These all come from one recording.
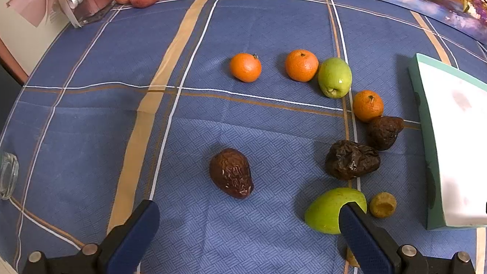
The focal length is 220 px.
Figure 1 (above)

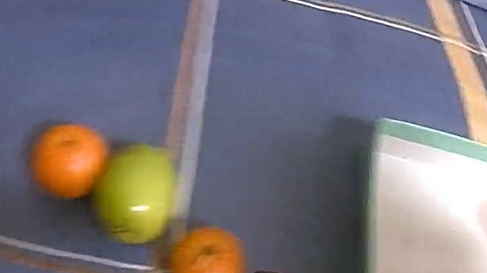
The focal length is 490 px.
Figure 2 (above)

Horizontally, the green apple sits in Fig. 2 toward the left.
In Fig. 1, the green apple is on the right.
